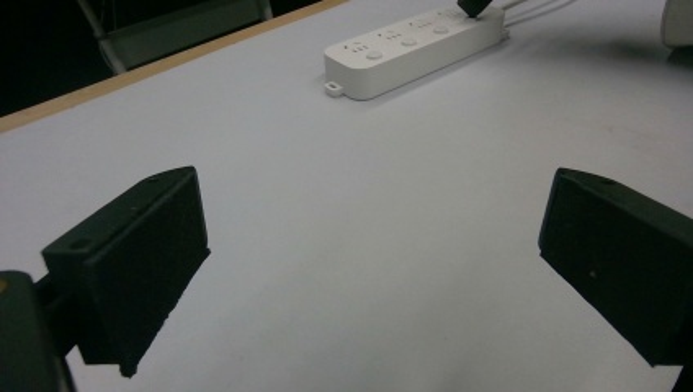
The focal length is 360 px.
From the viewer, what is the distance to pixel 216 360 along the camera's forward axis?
171mm

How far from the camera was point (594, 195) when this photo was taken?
77 mm

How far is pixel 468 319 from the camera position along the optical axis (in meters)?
0.17

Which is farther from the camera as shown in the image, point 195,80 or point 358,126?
point 195,80

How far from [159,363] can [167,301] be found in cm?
12.5

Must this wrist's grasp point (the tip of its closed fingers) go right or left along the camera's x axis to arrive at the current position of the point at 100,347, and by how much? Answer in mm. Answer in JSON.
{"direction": "left", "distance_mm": 53}

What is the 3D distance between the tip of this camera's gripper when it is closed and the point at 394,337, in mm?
90

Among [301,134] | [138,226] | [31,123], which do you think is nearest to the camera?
[138,226]

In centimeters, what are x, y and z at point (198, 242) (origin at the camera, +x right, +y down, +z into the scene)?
(-3.7, 1.2, 8.8)

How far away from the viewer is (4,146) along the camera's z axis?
341 mm

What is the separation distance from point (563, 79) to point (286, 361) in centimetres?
33.9

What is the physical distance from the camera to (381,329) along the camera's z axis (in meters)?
0.17

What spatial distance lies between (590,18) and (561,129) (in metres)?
0.26

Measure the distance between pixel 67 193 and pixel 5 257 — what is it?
0.201ft

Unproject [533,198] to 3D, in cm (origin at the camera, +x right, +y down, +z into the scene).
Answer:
(12.0, 0.1, 22.6)

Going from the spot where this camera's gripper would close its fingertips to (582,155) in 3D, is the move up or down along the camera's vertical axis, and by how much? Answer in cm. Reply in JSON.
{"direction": "up", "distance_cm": 3.1}

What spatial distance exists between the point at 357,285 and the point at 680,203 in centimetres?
20.0

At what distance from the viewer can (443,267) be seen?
0.645 feet

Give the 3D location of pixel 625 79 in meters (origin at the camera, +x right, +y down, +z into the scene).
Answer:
(0.252, -0.106, 0.319)

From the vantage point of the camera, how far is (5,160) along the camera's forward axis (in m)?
0.32

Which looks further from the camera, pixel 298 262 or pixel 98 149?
pixel 98 149

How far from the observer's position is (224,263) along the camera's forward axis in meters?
0.21

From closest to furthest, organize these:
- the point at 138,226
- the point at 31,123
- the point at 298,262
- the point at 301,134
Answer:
the point at 138,226, the point at 298,262, the point at 301,134, the point at 31,123

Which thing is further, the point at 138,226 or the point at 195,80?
the point at 195,80

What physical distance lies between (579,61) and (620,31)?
0.10m

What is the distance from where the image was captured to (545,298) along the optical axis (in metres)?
0.18

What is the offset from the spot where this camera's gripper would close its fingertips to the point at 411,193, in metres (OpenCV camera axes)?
(0.034, -0.004, 0.129)
